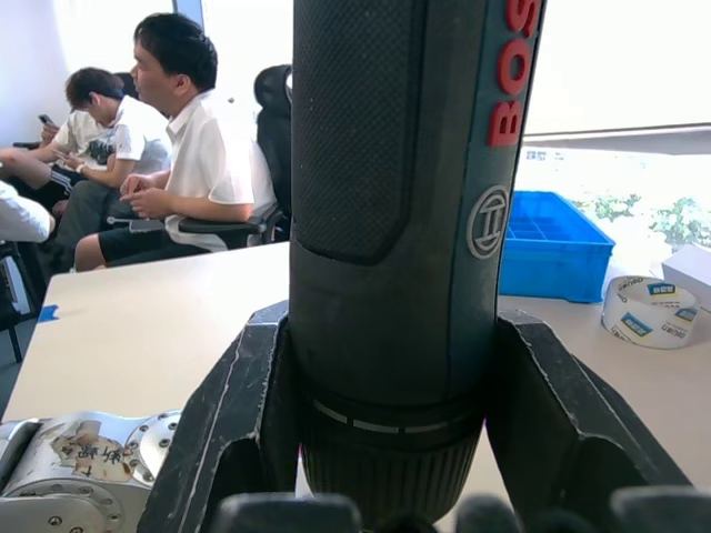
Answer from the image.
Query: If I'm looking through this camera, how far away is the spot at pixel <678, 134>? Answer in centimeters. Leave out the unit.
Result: 67.9
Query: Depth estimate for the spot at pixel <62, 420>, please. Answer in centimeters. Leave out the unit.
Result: 22.8
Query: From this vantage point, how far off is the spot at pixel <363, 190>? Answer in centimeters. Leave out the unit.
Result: 5.9
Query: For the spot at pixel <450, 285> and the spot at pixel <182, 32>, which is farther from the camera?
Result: spot at pixel <182, 32>
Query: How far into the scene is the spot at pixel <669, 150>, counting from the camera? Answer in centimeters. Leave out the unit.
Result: 68.9
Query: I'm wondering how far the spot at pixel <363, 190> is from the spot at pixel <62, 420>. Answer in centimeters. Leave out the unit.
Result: 24.7
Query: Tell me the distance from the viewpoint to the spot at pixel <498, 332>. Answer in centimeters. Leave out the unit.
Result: 7.9
